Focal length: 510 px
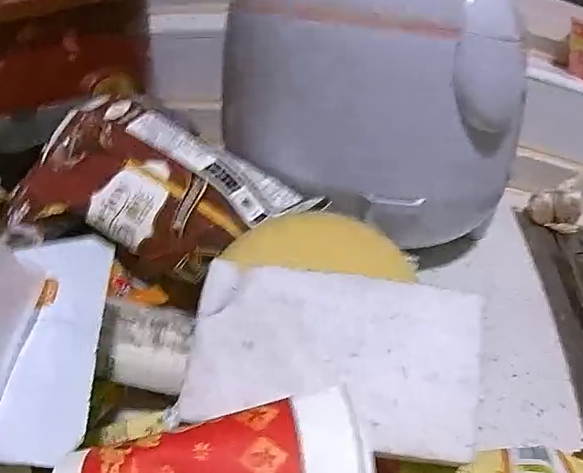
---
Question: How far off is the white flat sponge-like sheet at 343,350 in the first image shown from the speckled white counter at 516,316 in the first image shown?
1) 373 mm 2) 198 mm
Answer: 2

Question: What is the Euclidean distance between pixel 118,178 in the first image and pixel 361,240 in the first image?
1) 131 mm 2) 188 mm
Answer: 1

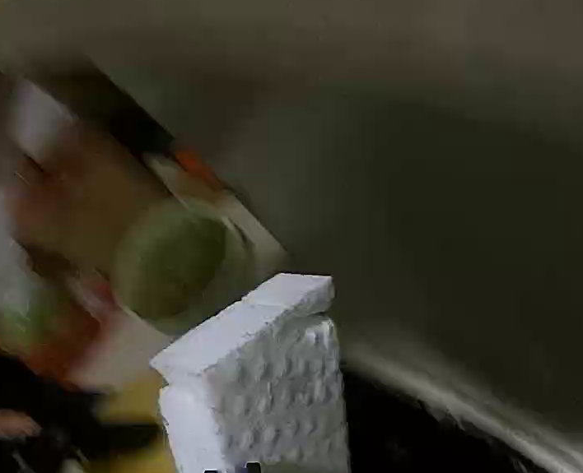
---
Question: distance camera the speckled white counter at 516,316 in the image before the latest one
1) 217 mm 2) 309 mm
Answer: 2

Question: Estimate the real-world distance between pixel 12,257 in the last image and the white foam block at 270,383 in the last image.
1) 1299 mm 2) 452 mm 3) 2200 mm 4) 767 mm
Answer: 1

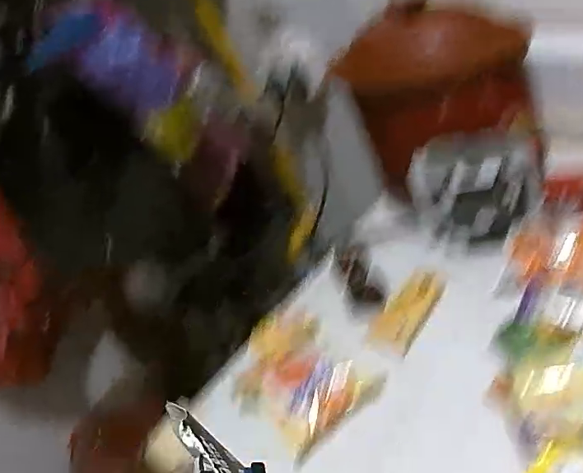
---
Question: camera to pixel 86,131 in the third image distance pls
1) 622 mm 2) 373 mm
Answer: 1

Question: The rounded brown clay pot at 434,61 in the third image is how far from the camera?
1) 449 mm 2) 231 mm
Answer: 1

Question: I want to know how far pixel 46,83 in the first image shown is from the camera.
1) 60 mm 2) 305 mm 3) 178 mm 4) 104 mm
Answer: 2

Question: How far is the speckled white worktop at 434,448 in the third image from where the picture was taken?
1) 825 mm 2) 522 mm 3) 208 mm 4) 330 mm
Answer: 4

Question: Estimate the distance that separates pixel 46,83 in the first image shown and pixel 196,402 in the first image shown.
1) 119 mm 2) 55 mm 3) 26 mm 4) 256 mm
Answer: 4

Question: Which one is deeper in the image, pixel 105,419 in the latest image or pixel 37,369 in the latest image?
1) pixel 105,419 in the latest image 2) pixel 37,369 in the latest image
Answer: 1

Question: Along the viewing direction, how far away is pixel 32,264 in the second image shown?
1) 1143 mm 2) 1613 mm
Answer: 1

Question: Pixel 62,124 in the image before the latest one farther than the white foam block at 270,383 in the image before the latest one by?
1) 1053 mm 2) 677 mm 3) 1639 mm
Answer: 1

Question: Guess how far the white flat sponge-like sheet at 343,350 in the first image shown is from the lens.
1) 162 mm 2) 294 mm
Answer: 1

